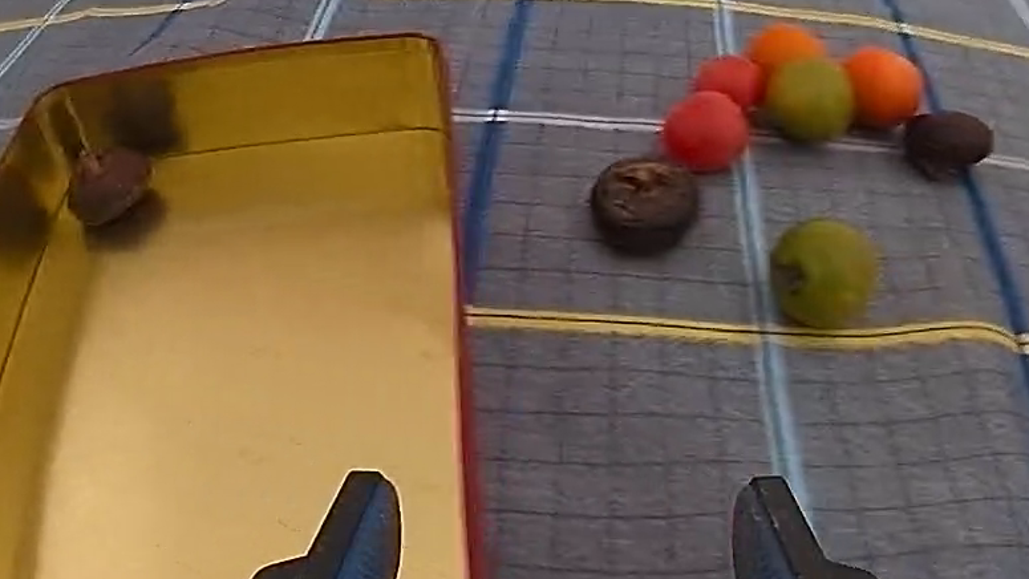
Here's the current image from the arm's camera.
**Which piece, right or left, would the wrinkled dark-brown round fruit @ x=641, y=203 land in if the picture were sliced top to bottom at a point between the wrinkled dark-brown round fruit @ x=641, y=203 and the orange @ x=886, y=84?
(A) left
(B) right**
(A)

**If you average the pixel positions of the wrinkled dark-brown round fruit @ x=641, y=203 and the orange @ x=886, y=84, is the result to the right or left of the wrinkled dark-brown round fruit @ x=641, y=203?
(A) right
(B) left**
(A)

